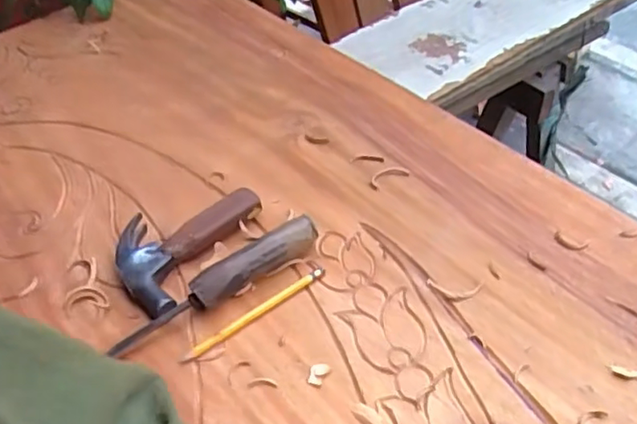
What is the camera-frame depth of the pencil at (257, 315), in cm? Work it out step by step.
Edges: (184, 360), (323, 270)
Actual span across the line of sight: about 14.6 cm
Span in pixels = sqrt((323 - 184)^2 + (360 - 270)^2) = 166 px
Focal length: about 600 px
Distance from the camera = focal length * actual span / span in pixels = 600 * 14.6 / 166 = 52.8 cm
